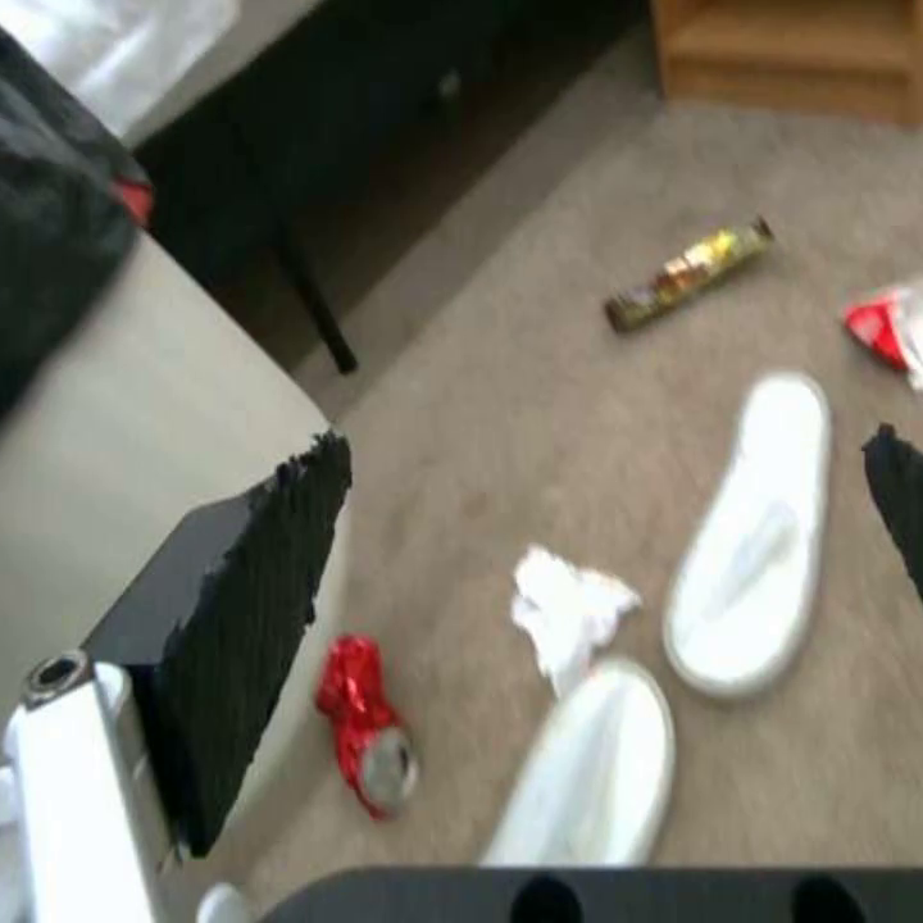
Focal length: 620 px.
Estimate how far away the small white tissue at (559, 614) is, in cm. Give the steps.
True size ≈ 10.3 cm
Opposite edges: (514, 578), (599, 646)
Apparent size = √((599 - 514)² + (646 - 578)²) = 109 px
Distance from the camera = focal length · true size / apparent size = 620 · 10.3 / 109 = 58.6 cm
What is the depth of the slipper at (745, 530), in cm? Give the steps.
True size ≈ 9.6 cm
Opposite edges: (705, 517), (818, 555)
Apparent size = √((818 - 705)² + (555 - 517)²) = 119 px
Distance from the camera = focal length · true size / apparent size = 620 · 9.6 / 119 = 50.0 cm
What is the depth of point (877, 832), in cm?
40.4
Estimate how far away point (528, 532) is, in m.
0.629
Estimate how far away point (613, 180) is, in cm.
94.5
